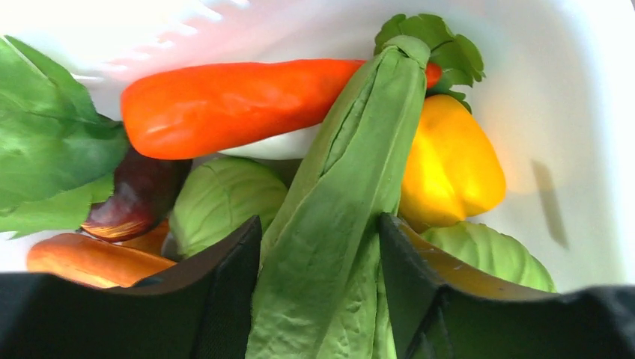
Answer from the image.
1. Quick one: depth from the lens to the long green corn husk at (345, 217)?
The depth is 12.3 centimetres.
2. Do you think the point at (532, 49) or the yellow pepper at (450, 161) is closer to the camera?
That would be the point at (532, 49).
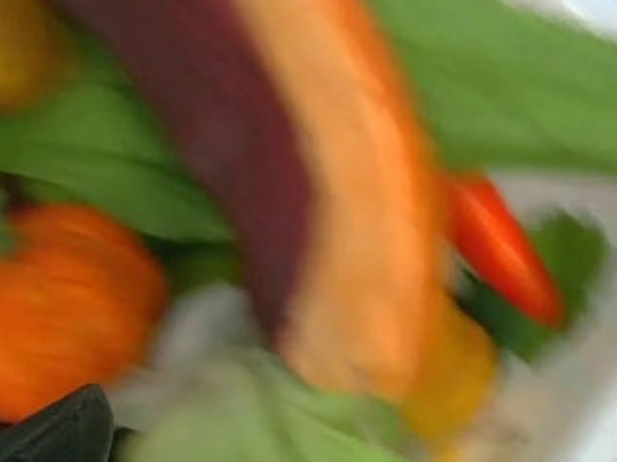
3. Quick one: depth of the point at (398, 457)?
The depth is 25.4 centimetres.
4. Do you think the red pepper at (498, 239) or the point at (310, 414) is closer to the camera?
That would be the point at (310, 414).
